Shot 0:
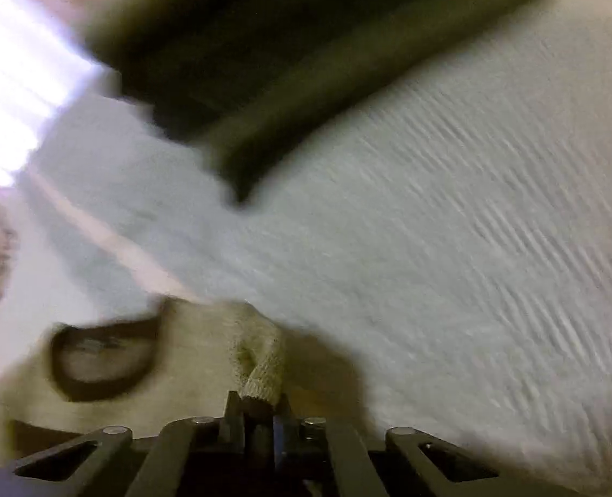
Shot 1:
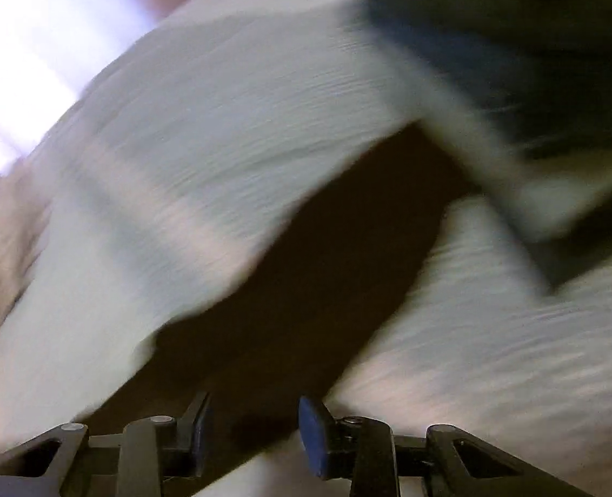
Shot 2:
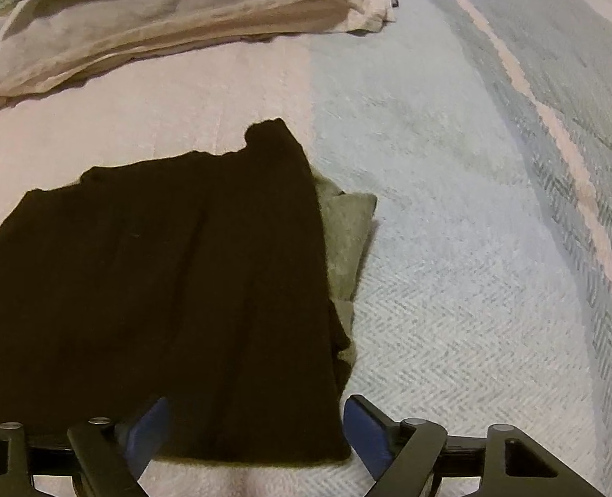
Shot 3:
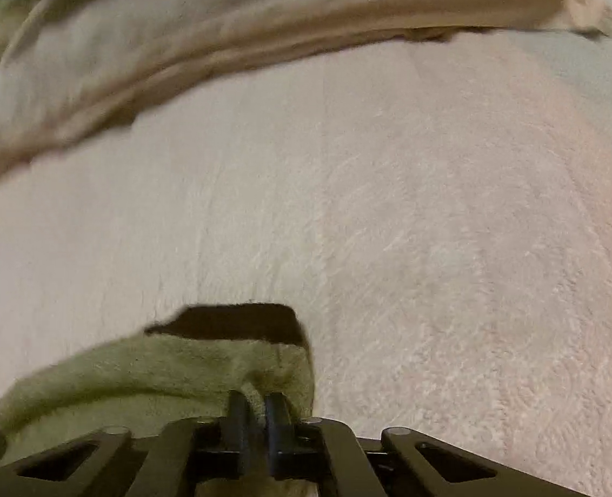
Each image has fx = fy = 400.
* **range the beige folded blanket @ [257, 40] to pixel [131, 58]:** 12 cm
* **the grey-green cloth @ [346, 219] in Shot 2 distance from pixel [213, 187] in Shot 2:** 12 cm
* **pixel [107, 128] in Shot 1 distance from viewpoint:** 48 cm
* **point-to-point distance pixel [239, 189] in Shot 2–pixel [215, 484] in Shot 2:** 24 cm
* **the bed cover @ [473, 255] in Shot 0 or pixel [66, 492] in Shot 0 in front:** pixel [66, 492] in Shot 0
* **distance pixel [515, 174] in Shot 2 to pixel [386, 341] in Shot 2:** 21 cm
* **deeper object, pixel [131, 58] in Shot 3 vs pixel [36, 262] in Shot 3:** pixel [131, 58] in Shot 3
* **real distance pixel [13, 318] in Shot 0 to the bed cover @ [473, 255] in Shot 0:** 50 cm
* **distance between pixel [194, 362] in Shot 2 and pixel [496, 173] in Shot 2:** 31 cm
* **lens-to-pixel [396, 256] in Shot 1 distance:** 17 cm
